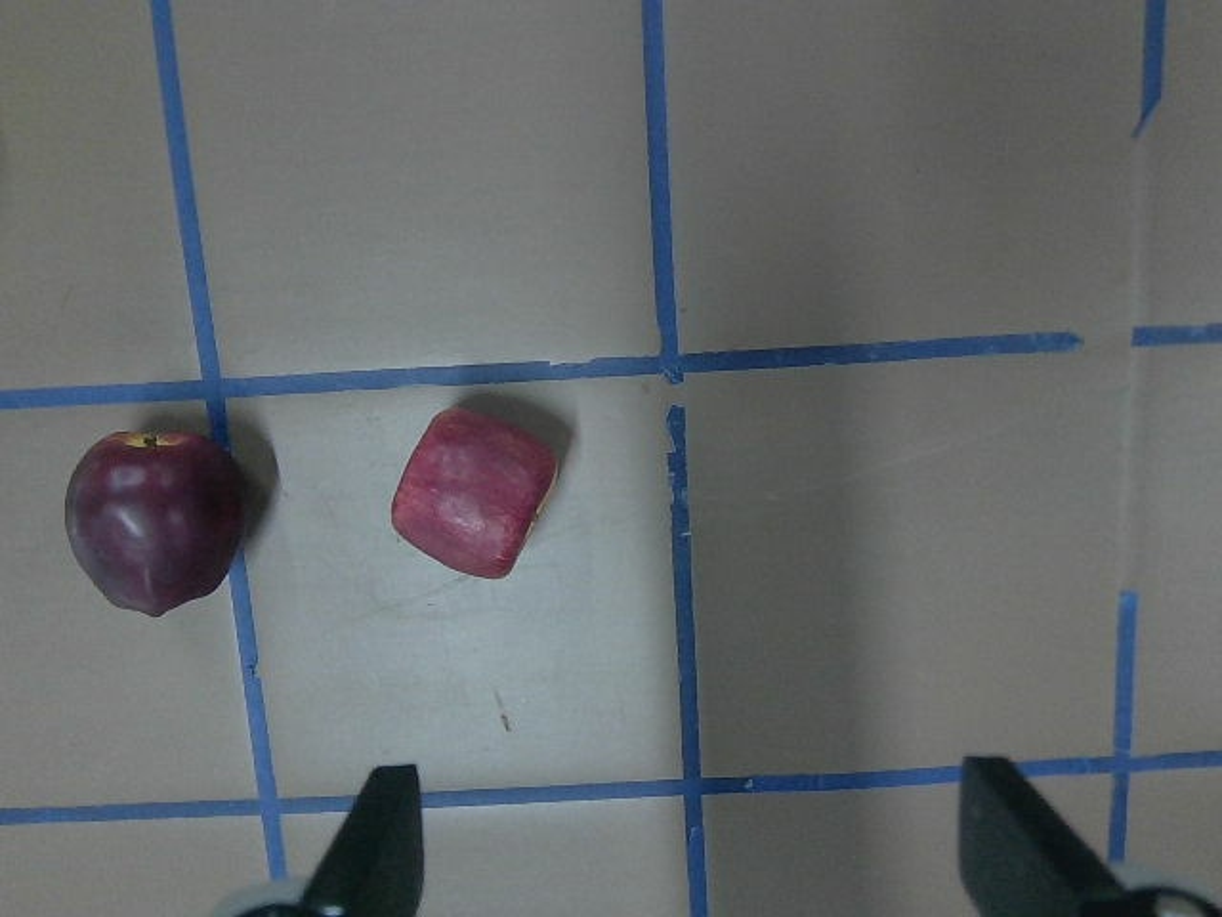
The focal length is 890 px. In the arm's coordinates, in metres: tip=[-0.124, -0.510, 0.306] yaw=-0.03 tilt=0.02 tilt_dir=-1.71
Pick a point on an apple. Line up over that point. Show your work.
Apple: pixel (155, 497)
Where the gripper would land: (645, 493)
Offset right in the image ≈ -0.227 m
Offset up in the image ≈ 0.011 m
Image right, in the arm's axes = (cos(yaw), sin(yaw)) = (cos(-0.03), sin(-0.03)) = (1.000, -0.030)
Image up, in the arm's axes = (-sin(yaw), cos(yaw)) = (0.030, 1.000)
Move = offset right × image right + offset up × image up = -0.227 × (1.000, -0.030) + 0.011 × (0.030, 1.000) = (-0.227, 0.018) m
Target = tip + move = (-0.124, -0.510) + (-0.227, 0.018) = (-0.351, -0.492) m
Distance to move = √((-0.227)² + 0.018²) = 0.228 m
Lined up before the move (within 0.02 m)? 0.228 ≥ 0.02, so no
